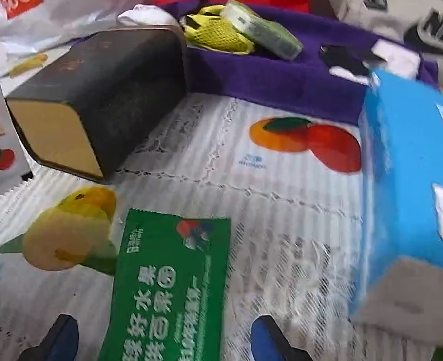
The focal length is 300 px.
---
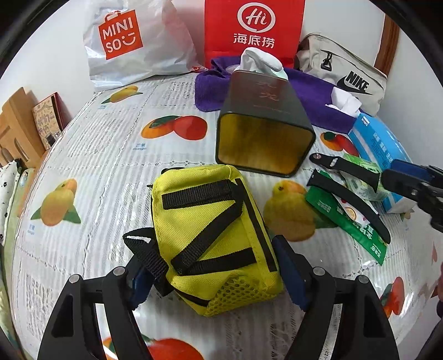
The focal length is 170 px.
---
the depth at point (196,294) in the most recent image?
Around 3.2 inches
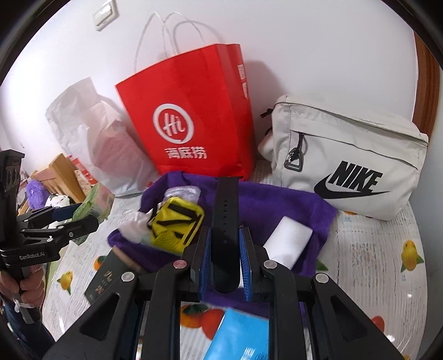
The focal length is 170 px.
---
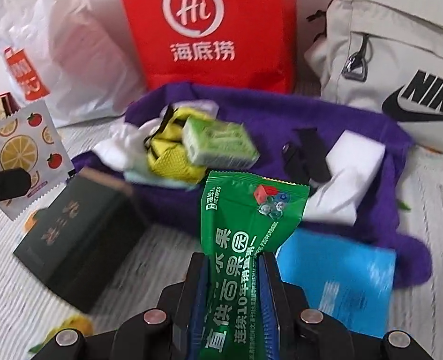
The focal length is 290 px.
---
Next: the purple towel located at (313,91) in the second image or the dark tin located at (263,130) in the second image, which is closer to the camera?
The dark tin
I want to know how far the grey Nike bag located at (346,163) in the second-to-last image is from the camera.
Around 8.4 inches
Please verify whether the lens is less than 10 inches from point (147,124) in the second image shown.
Yes
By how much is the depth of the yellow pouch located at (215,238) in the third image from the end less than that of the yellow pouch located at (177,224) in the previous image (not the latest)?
6.6 inches
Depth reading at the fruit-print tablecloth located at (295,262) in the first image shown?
Around 5.6 inches
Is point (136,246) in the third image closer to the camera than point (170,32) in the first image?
No
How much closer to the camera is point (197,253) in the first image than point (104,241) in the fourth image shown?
3.9 inches
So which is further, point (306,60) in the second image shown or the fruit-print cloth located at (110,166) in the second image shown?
Point (306,60) in the second image shown
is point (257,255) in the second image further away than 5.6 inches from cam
No
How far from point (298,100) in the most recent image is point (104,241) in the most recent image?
Around 11.2 inches
